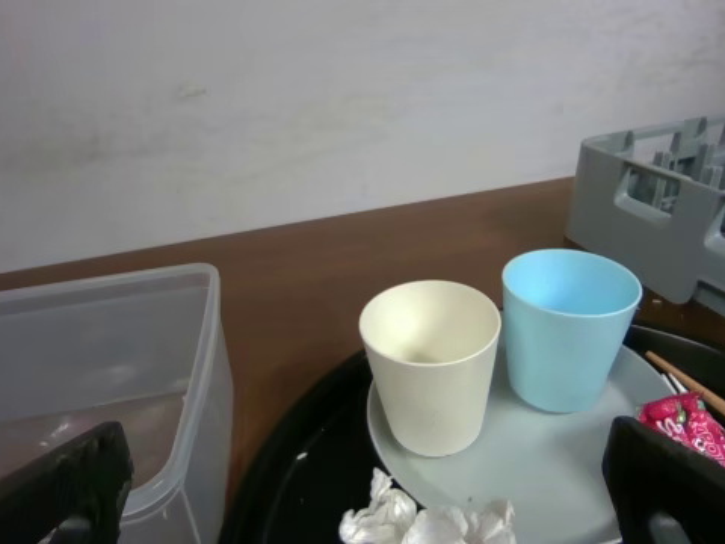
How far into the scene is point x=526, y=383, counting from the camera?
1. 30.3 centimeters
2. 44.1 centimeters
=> 1.
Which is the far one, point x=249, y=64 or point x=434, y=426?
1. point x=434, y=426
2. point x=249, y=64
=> 2.
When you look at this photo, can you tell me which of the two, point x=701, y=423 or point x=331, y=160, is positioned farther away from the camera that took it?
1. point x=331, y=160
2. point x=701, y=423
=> 1.
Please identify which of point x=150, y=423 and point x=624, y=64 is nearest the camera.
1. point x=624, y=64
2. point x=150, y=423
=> 2.
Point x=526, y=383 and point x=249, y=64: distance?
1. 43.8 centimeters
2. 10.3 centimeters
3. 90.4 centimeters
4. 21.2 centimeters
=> 1.
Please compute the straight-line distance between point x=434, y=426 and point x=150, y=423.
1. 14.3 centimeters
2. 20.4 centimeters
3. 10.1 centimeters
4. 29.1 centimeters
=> 2.
